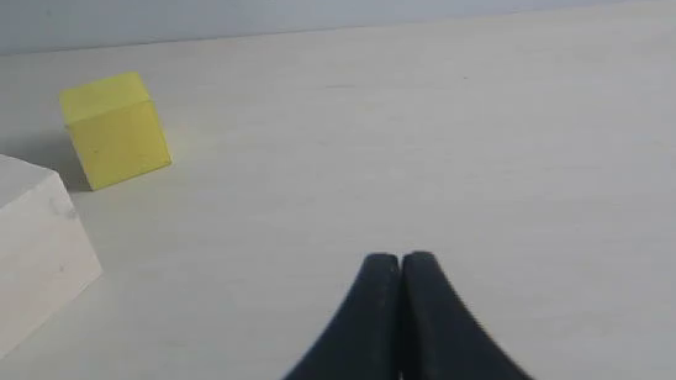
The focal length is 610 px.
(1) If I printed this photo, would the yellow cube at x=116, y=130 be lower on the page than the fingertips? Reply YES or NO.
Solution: NO.
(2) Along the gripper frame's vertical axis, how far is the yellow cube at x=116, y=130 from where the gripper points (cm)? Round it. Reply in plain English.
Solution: You'd move 9 cm down.
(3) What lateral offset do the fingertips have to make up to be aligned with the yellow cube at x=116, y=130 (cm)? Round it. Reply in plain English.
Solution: Something like 20 cm to the left.
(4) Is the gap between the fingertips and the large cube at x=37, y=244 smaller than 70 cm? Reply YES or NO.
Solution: YES
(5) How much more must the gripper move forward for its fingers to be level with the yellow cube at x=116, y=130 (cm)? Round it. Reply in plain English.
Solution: The yellow cube at x=116, y=130: 33 cm.
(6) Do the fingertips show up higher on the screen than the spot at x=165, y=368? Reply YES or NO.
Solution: YES.
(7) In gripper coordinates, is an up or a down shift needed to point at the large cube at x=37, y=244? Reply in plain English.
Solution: It's down in the gripper's frame.
